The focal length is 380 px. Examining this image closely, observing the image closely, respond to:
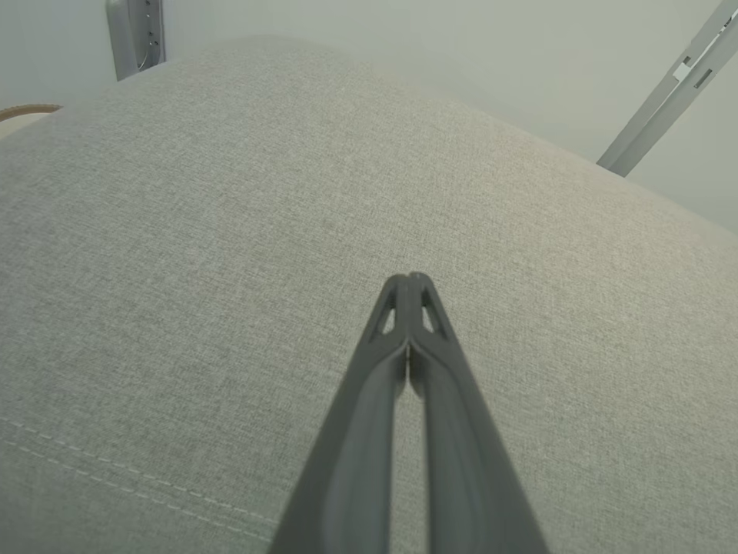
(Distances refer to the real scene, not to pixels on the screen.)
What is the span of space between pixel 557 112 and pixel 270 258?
0.71 m

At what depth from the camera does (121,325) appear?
0.572 feet

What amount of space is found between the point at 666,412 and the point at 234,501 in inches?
9.64

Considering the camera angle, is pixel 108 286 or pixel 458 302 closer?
pixel 108 286

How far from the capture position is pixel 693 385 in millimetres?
232

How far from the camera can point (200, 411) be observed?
0.545ft

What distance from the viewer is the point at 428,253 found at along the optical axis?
0.24m

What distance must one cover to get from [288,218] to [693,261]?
375mm

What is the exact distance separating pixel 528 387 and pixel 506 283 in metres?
0.07

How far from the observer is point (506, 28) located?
626 mm

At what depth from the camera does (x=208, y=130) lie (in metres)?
0.27

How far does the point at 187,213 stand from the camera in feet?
0.71

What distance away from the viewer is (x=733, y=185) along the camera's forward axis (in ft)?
2.23

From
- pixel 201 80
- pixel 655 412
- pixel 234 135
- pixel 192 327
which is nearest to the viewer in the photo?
pixel 192 327

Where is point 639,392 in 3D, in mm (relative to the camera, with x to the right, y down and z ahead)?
(167, 72, 219)

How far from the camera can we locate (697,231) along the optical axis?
1.306 feet

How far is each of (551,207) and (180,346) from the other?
300mm

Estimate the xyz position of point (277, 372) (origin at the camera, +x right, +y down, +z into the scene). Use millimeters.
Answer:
(-42, 45, 180)

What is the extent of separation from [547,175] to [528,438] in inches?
10.67

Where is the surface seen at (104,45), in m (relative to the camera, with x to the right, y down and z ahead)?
(-0.468, -0.409, 0.658)

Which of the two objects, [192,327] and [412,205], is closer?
[192,327]

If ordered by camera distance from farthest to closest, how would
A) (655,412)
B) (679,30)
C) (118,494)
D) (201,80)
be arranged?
(679,30)
(201,80)
(655,412)
(118,494)

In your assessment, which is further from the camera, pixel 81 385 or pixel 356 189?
pixel 356 189
